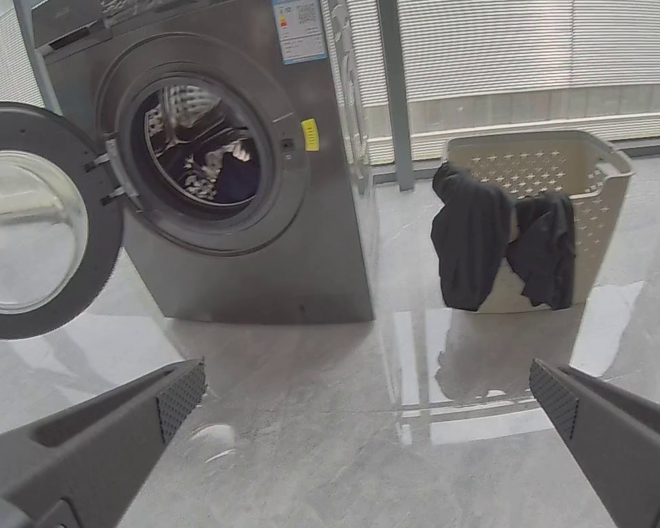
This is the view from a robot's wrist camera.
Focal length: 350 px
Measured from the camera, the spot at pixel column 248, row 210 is 26.6 inches away.
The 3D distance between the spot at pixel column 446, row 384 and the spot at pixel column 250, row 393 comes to 16.2 inches.
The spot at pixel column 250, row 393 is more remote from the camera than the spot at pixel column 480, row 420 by 6.0 inches.
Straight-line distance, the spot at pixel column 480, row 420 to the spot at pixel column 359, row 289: 14.1 inches.
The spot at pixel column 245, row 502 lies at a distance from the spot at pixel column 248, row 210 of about 21.4 inches.
